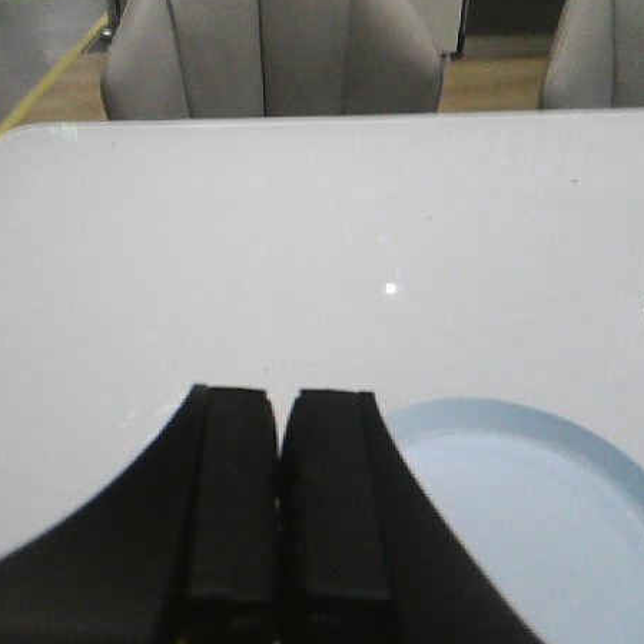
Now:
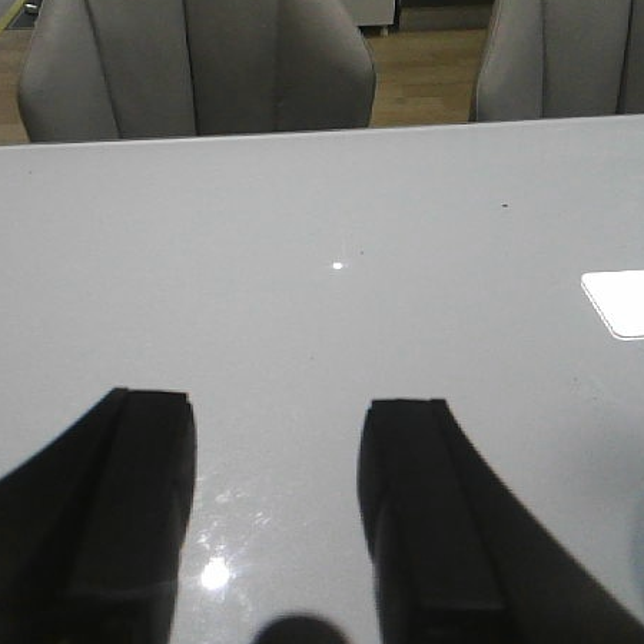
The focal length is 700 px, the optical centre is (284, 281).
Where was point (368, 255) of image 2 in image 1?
[434, 224]
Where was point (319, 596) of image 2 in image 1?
hidden
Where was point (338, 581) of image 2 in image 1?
hidden
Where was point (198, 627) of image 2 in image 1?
hidden
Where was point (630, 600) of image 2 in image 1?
out of view
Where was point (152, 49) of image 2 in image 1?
[227, 46]
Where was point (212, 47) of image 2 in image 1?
[284, 46]
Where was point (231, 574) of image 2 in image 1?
hidden
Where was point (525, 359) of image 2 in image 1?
[592, 318]
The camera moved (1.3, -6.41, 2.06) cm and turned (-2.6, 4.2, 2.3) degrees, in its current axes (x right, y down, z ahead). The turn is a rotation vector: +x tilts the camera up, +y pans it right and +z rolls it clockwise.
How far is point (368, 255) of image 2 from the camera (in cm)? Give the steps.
Same point in image 1: (434, 224)
Lens distortion: small
Without the rotation = (434, 224) rotated by (2.6, -4.2, -2.3) degrees = (379, 188)
Parallax in y = 188 - 255 = -67 px
Pixels from centre = 188 - 281 = -93 px
Depth = (focal length * move down - pixels from centre * move ahead) / parallax = (700 * (-6.41) - (-93) * 2.06) / (-67) = (-4487 - (-191.58)) / (-67) = -4295.42 / (-67) = 64.1 cm
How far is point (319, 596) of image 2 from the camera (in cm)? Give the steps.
Same point in image 1: hidden, so can't triangulate
Depth by eye: about 38.6 cm
